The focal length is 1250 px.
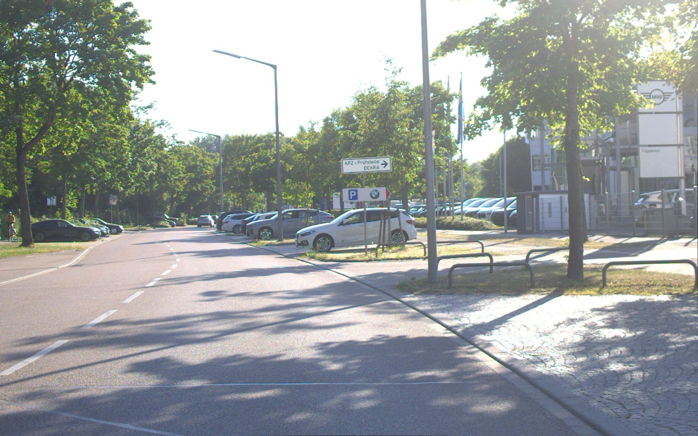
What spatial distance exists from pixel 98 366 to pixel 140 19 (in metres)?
47.6

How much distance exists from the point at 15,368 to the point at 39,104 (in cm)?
4364

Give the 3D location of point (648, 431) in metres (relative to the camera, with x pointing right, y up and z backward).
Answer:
(2.02, -1.45, -8.34)

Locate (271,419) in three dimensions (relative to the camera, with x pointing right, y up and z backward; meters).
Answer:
(-0.54, -1.47, -8.96)

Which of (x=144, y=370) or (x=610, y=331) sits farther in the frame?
(x=610, y=331)

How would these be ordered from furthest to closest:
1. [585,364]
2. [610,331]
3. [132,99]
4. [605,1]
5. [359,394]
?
[132,99] → [605,1] → [610,331] → [585,364] → [359,394]

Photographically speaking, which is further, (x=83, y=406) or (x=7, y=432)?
(x=83, y=406)

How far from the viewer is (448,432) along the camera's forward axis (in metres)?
8.41

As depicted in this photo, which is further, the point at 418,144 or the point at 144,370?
the point at 418,144

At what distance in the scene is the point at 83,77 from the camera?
60.0 meters

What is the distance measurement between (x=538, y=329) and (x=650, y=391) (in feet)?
17.0

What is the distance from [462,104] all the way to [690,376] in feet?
169

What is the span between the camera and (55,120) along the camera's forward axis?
5407 cm

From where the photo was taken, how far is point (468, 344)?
13812mm

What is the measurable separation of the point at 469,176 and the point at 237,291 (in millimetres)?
53392

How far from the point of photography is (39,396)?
33.1 ft

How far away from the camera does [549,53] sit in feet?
67.7

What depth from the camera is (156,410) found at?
9.37 m

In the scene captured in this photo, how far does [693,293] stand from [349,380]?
31.2 feet

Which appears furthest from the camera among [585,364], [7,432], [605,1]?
[605,1]

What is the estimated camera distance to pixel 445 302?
19.7 meters

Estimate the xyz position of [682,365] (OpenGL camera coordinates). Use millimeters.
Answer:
(3021, -1355, -11199)

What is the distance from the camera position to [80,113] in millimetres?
56254
